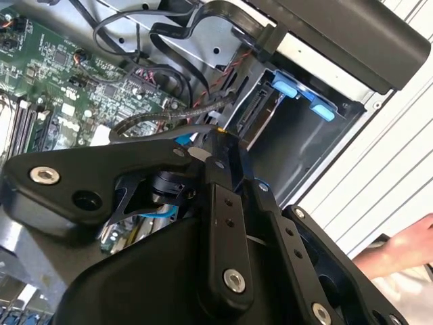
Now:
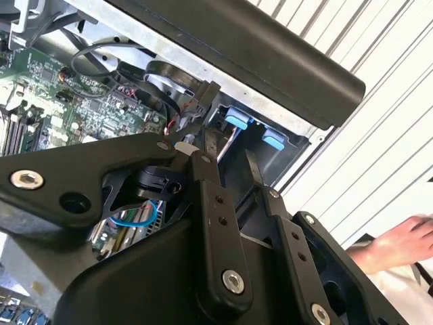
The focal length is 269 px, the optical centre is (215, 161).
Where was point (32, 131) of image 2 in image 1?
[42, 118]
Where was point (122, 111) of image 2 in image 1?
[139, 97]
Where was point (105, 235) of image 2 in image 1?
[115, 234]
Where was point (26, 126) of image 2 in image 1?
[35, 114]
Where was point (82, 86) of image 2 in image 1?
[97, 70]
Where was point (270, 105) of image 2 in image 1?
[325, 65]
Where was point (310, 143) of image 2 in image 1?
[366, 111]
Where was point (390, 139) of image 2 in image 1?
[417, 127]
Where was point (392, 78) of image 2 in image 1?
hidden
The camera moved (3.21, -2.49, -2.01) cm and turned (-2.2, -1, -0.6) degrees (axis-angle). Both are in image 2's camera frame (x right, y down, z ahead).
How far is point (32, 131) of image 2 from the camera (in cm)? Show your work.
Same point in image 1: (42, 118)
Lens distortion: small
Corrected for the turn = (42, 118) rotated by (2.2, 1, 0.6) degrees = (48, 106)
Shift in y = 106 - 131 = -25 px
Pixels from centre = 106 - 161 = -55 px
Depth = (focal length * move down - pixels from centre * move ahead) / shift = (269 * (-2.49) - (-55) * (-2.01)) / (-25) = (-669.81 - 110.55) / (-25) = -780.36 / (-25) = 31.2 cm
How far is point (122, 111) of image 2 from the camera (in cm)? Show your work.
Same point in image 1: (139, 97)
Lens distortion: small
Corrected for the turn = (139, 97) rotated by (2.2, 1, 0.6) degrees = (144, 86)
Shift in y = 86 - 111 = -25 px
Pixels from centre = 86 - 161 = -75 px
Depth = (focal length * move down - pixels from centre * move ahead) / shift = (269 * (-2.49) - (-75) * (-2.01)) / (-25) = (-669.81 - 150.75) / (-25) = -820.56 / (-25) = 32.8 cm
